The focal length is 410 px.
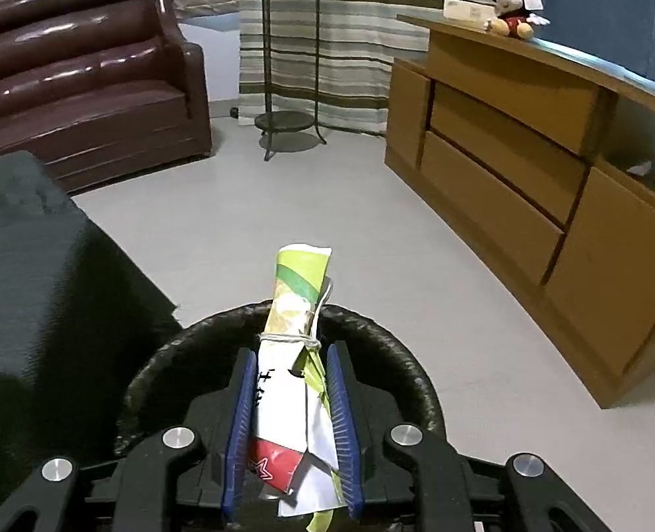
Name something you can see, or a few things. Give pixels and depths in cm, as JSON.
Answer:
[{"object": "bin", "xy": [154, 385], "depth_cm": 29.2}]

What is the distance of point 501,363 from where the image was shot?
35.10 inches

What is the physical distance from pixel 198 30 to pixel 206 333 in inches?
82.86

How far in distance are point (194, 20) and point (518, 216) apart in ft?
6.231

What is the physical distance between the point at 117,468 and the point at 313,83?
199.4cm

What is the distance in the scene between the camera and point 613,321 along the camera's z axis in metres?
0.715

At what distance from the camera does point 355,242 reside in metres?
1.265

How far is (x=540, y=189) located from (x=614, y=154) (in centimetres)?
21.7

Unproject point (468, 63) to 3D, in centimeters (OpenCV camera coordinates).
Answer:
(40.1, -55.4, 97.0)

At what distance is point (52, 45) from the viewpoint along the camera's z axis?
142.8 cm

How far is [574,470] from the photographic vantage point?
0.651 m

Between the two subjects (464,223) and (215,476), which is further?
(464,223)

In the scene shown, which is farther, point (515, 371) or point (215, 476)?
point (515, 371)

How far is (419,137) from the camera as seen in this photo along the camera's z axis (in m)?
1.361

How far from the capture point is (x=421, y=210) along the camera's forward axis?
1439mm

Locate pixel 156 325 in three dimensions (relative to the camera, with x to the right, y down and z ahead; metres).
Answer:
(-0.153, 0.055, 0.339)

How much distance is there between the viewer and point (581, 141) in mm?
694

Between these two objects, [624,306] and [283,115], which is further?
[283,115]
